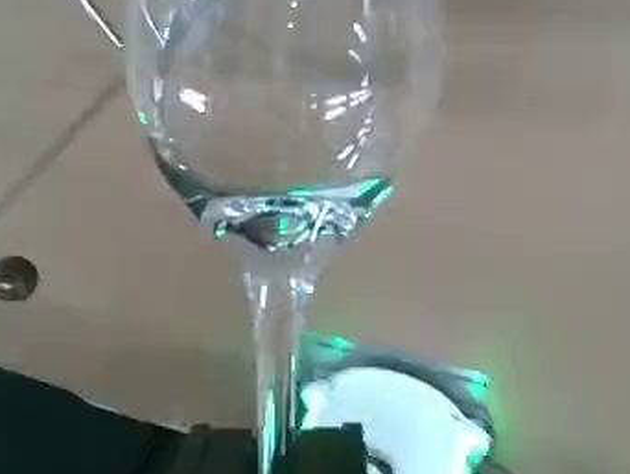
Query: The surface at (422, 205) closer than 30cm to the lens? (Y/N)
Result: N
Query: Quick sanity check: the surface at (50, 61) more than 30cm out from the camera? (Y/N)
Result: Y
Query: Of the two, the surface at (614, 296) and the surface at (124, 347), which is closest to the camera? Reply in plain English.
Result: That's the surface at (614, 296).
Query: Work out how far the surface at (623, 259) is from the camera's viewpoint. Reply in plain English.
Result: Somewhere near 50.0cm.
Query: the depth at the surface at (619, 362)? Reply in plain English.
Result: Its depth is about 57.0cm.
